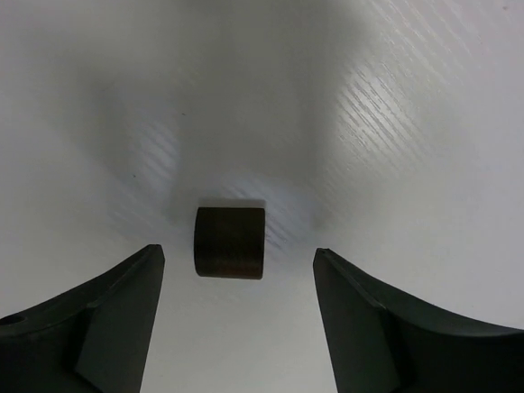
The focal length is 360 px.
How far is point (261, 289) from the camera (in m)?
0.181
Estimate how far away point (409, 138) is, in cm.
13.7
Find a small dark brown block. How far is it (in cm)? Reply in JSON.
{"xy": [230, 242], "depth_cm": 15.1}
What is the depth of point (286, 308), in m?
0.187
